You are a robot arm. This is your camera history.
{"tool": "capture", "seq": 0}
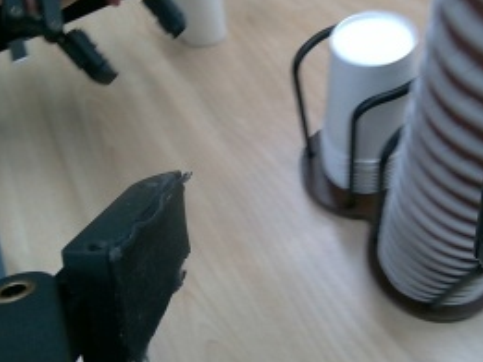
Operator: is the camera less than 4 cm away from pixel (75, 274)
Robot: Nope
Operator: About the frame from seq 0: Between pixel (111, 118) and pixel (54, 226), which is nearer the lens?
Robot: Pixel (54, 226)
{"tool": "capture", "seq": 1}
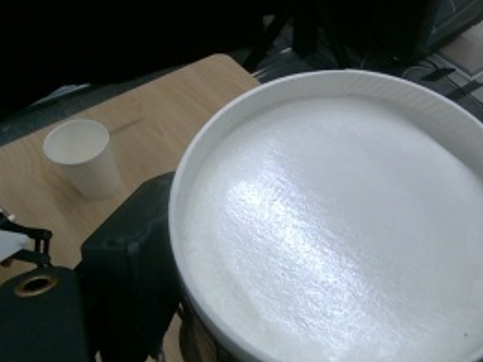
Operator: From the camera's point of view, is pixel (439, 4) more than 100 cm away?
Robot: Yep
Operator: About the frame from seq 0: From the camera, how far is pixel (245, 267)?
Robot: 34.0 cm
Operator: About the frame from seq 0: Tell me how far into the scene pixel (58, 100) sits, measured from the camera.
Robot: 50.5 cm
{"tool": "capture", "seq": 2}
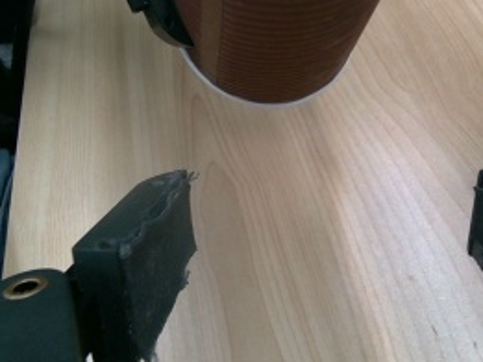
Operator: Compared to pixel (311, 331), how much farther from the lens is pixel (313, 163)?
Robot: 4.6 cm
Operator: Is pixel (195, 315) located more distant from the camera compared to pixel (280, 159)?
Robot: Nope
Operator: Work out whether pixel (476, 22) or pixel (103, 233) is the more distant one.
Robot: Pixel (476, 22)
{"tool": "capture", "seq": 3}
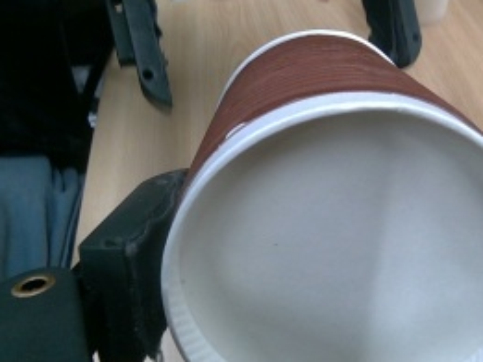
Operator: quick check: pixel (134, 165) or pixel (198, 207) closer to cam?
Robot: Pixel (198, 207)
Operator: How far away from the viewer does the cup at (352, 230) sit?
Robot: 6.6 cm
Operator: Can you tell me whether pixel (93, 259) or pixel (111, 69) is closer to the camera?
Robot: Pixel (93, 259)
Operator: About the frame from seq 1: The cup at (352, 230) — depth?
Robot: 7.9 cm
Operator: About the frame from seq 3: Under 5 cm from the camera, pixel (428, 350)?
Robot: Nope
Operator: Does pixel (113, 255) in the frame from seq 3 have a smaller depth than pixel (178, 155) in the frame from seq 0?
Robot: Yep
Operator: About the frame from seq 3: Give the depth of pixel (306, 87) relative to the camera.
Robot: 6.6 cm
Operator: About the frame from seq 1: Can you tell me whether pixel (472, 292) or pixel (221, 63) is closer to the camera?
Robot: Pixel (472, 292)
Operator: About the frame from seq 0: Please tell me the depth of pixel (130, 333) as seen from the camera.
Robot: 7.2 cm
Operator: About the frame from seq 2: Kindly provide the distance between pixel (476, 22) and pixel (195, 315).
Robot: 26.3 cm
